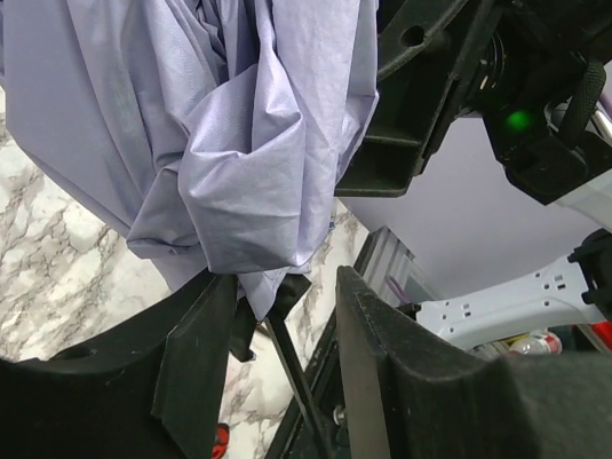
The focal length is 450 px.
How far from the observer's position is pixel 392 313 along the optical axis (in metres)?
0.10

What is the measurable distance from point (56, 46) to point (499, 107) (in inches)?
9.58

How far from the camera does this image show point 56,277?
455 millimetres

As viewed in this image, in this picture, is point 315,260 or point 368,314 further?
point 315,260

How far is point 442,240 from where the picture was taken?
2.847ft

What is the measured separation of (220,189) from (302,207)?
0.079 feet

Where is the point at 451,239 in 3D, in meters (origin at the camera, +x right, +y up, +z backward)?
(0.277, -0.019, -0.858)

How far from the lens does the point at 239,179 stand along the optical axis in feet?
0.32

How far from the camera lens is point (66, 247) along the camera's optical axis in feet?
1.56

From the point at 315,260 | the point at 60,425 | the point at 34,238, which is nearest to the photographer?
the point at 60,425

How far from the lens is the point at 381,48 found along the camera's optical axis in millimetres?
157

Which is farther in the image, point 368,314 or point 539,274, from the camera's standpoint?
point 539,274

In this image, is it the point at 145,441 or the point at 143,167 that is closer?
the point at 145,441

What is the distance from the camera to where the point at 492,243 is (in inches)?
32.51

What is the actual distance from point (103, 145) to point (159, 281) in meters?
0.44

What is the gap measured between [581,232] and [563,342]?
21.67 inches

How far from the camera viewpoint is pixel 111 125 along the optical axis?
0.351ft

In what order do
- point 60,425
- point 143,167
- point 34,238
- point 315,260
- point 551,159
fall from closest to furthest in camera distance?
point 60,425, point 143,167, point 551,159, point 34,238, point 315,260

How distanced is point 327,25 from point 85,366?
8.3 cm

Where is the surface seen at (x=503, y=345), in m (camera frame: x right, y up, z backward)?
(0.416, -0.243, -0.945)

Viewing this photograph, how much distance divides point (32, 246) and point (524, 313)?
510 mm

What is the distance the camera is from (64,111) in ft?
0.36

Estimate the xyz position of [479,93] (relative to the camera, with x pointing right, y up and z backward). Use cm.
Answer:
(9.0, 7.0, -23.0)
